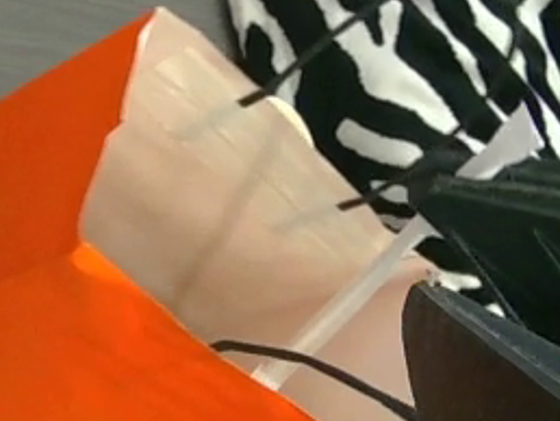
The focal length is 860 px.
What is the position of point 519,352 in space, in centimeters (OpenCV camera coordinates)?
(2.9, 1.7, 10.9)

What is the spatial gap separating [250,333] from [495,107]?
426mm

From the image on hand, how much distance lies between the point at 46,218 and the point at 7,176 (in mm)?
48

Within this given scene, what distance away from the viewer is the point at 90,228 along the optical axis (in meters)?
0.451

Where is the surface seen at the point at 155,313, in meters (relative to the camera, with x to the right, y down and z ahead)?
(-0.040, 0.033, 0.273)

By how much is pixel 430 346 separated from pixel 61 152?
193 mm

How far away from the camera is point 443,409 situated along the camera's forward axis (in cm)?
13.2

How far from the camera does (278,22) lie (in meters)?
0.809

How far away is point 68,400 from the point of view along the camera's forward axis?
33.7 centimetres

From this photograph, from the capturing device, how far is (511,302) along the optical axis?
0.960 feet

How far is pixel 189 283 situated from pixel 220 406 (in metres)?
0.162

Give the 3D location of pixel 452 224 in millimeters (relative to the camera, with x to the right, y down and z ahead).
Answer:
(53, 4, 276)

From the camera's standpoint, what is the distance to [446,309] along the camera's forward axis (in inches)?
5.15

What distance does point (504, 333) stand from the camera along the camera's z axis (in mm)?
117

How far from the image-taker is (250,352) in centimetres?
46.5

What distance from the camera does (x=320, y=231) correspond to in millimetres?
414

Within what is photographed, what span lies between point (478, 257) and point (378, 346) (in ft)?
0.487

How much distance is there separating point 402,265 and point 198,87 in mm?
147
